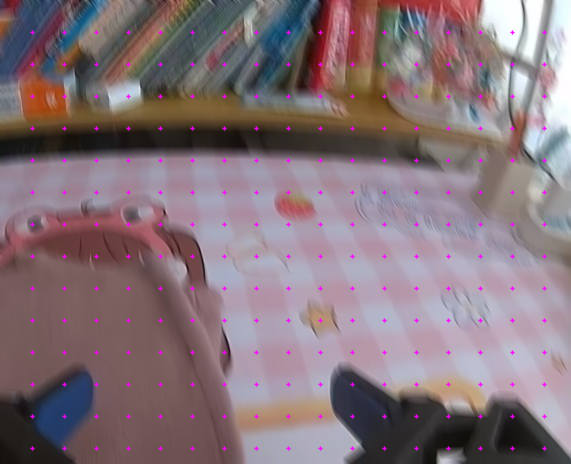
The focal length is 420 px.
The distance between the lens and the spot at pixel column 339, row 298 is 29 centimeters.
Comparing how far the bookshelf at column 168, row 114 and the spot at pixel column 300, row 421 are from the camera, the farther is the bookshelf at column 168, row 114.
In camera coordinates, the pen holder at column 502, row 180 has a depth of 42 centimeters.
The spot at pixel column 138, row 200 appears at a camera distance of 36 centimeters.
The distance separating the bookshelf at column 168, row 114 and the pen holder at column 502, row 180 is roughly 38 centimeters.
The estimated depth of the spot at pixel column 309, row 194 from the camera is 40 centimeters.
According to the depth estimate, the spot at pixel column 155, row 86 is 47 centimeters from the camera.
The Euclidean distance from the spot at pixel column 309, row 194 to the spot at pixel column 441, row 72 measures 27 centimeters.
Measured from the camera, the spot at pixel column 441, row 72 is 49 centimeters away.
